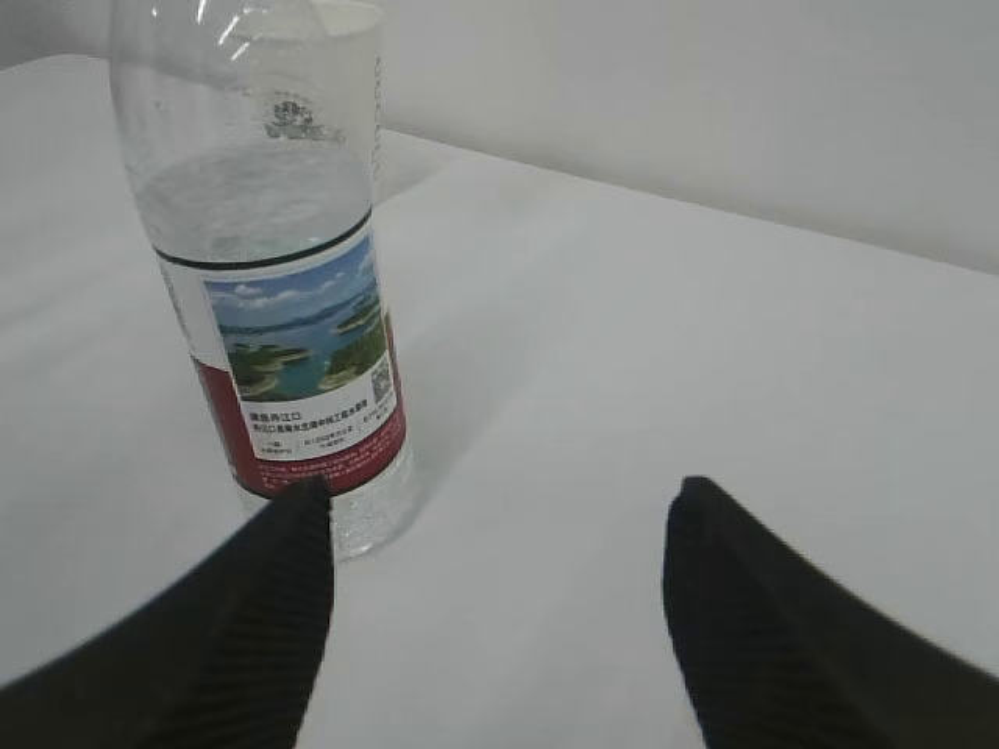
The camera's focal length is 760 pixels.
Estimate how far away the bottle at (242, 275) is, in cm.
20.7
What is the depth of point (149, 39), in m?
0.18
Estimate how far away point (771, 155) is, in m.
0.47
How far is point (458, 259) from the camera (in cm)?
45.0
